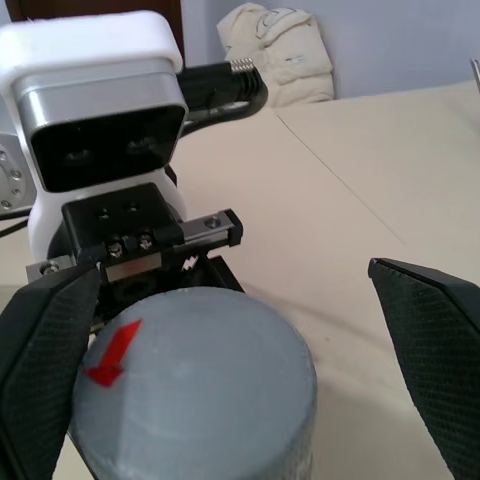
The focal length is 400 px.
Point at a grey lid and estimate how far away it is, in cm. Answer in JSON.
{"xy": [211, 400], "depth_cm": 7.4}
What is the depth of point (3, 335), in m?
0.06
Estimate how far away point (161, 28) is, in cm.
10.2
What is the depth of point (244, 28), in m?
1.17
